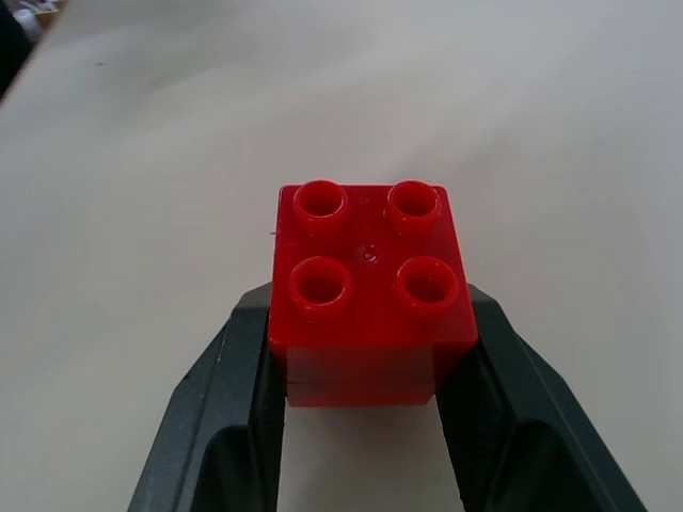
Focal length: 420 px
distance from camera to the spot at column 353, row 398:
0.08 m
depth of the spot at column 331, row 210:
0.08 m
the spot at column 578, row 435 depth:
0.06 m
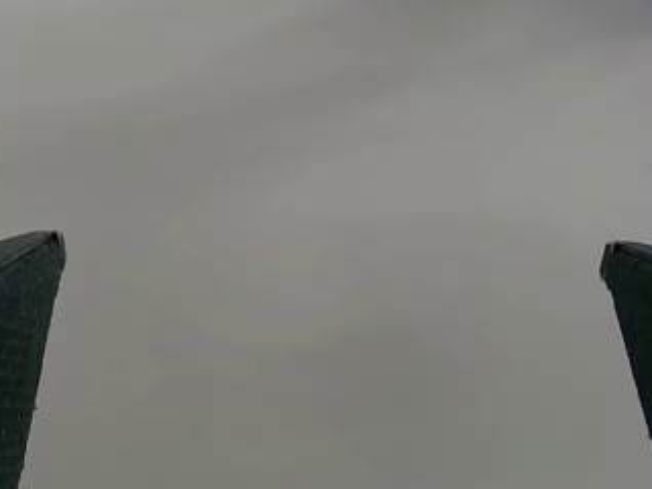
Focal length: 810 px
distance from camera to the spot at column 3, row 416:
0.08 m
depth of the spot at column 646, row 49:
0.28 m
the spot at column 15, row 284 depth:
0.08 m
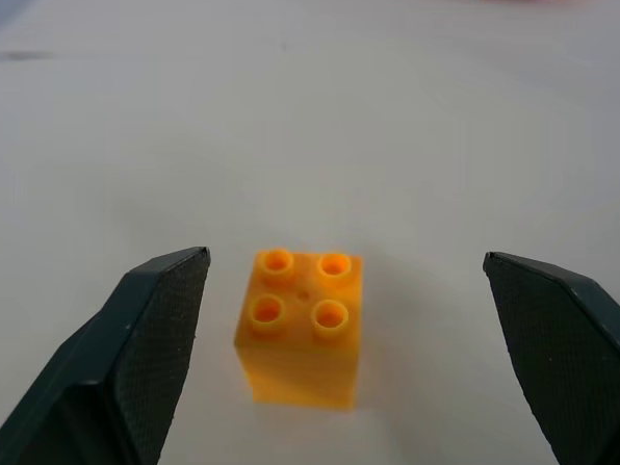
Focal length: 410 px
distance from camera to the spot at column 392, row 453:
0.10 m
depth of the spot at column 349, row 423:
0.11 m
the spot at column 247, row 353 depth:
0.11 m
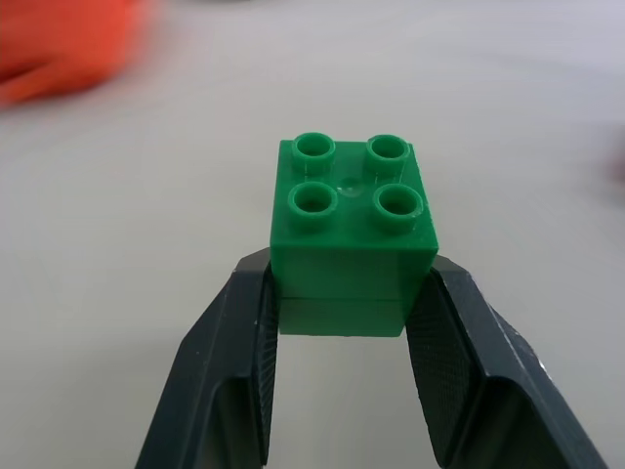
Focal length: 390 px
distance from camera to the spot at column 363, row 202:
0.08 m
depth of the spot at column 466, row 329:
0.06 m
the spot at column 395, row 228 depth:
0.07 m
